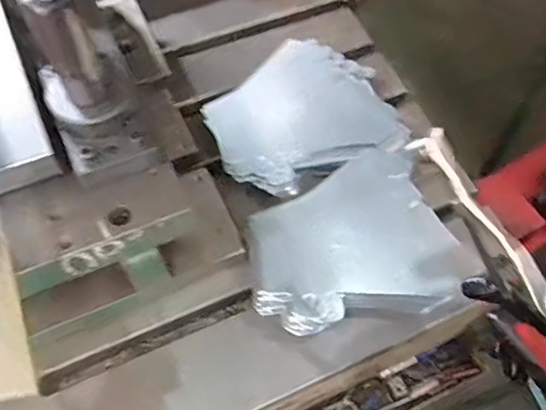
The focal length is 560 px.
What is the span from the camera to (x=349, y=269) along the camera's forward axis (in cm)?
59.3

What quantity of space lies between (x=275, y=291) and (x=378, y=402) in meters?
0.366

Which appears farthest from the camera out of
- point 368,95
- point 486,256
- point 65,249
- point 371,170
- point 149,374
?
point 368,95

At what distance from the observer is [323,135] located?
0.752 m

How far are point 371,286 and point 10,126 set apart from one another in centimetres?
37.4

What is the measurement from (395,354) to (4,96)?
0.528 meters

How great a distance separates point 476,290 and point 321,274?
18.6cm

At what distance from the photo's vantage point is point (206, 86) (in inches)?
31.02

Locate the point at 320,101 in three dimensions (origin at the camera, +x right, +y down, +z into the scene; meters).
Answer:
(0.067, -0.142, 0.787)

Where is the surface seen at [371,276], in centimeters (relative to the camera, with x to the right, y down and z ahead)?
(10.6, 7.7, 59.5)

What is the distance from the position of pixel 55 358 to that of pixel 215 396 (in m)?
0.171

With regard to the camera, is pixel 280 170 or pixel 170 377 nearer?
pixel 170 377

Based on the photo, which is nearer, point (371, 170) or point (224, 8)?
point (371, 170)

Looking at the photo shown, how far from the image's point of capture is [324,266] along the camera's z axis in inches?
23.09

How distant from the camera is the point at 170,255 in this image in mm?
627

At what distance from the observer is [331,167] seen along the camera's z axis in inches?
27.99

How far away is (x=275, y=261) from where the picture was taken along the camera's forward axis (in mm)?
576

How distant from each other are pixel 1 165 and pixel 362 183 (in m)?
0.369

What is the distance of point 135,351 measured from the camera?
639 millimetres

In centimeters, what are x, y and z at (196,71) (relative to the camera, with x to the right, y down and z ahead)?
(-10.3, -18.0, 79.0)

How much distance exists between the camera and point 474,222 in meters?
0.396

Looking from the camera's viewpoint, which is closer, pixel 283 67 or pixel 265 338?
pixel 265 338

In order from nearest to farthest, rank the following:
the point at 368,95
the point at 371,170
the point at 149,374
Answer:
1. the point at 149,374
2. the point at 371,170
3. the point at 368,95
